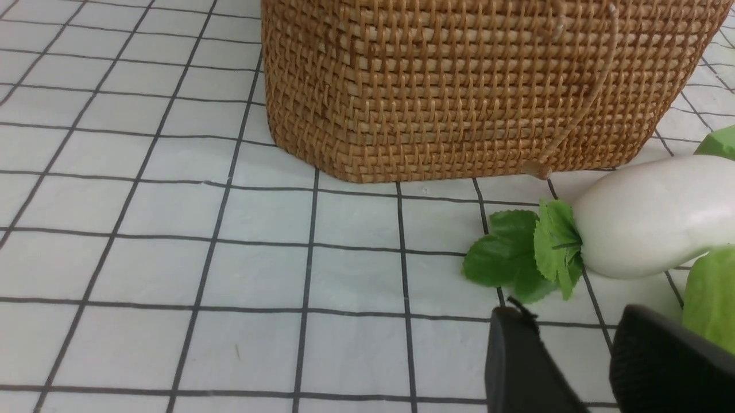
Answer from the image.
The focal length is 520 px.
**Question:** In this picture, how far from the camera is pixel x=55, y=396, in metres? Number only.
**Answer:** 0.201

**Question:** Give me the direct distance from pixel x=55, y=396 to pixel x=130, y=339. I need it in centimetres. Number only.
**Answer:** 3.3

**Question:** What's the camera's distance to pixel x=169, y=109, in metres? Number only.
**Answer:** 0.332

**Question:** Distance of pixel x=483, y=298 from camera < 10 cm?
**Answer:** no

